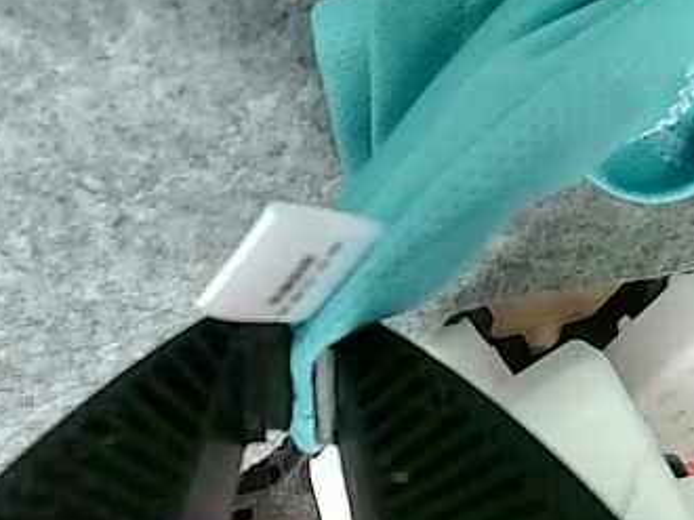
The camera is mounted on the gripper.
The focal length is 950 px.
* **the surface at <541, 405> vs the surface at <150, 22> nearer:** the surface at <150, 22>
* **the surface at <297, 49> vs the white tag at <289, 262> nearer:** the white tag at <289, 262>
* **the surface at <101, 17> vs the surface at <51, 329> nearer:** the surface at <101, 17>
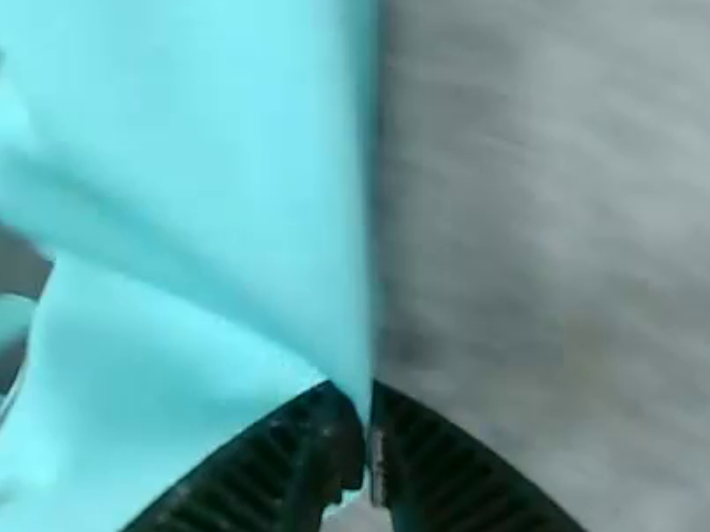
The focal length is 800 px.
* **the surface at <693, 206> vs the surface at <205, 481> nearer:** the surface at <205, 481>
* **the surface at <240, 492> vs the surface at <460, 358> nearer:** the surface at <240, 492>
